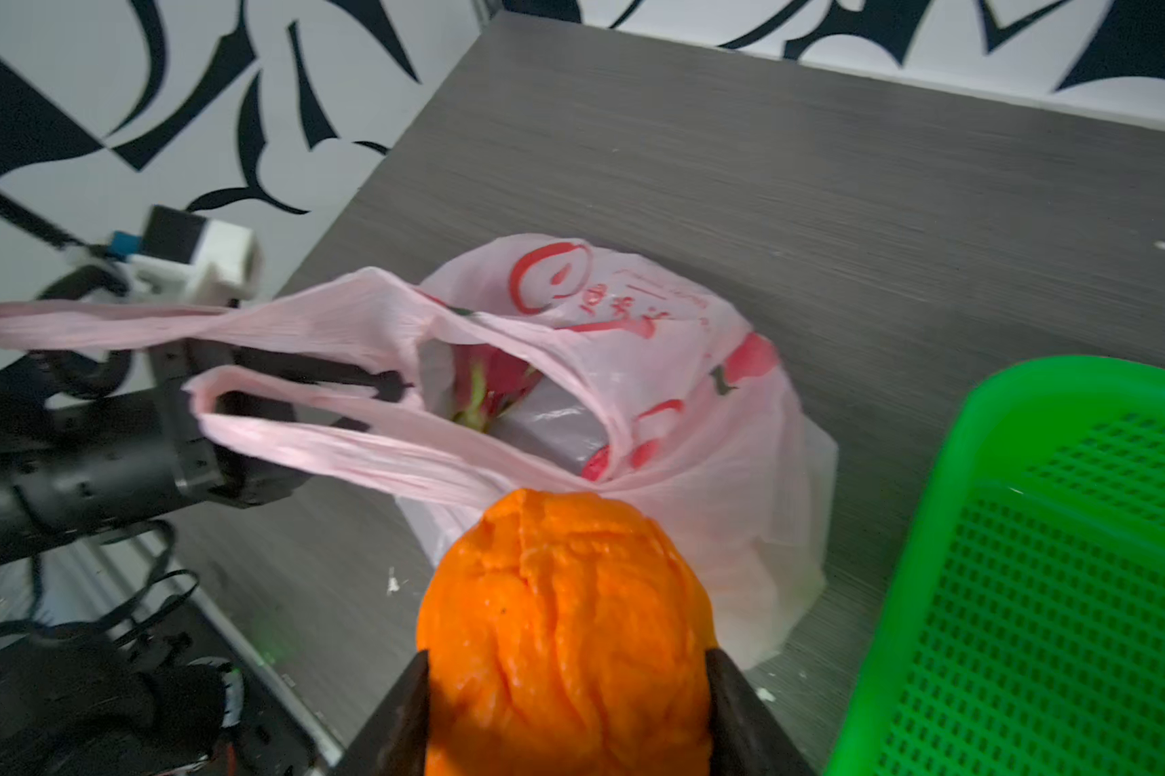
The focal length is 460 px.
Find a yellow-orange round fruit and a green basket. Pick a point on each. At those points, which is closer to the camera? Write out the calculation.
Yellow-orange round fruit: at (564, 623), depth ≈ 7.9 cm
Green basket: at (1052, 688), depth ≈ 25.6 cm
Depths: 7.9 < 25.6
Closer: yellow-orange round fruit
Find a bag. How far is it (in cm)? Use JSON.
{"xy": [713, 453], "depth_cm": 21.5}
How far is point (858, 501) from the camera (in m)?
0.315
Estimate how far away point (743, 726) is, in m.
0.071
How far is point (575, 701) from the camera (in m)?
0.074
